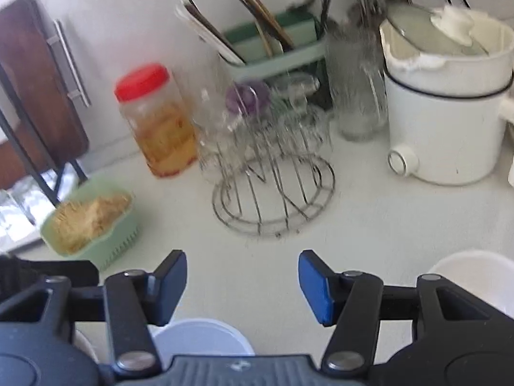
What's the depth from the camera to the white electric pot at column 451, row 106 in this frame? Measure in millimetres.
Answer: approximately 323 mm
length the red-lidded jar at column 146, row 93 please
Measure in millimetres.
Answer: approximately 181 mm
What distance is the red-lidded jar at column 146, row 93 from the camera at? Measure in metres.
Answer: approximately 0.512 m
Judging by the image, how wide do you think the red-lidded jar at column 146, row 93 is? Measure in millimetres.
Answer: approximately 91 mm
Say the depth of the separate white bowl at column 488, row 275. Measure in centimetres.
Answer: approximately 26.1 cm
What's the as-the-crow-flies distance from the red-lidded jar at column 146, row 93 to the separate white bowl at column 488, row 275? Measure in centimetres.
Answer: approximately 49.6 cm
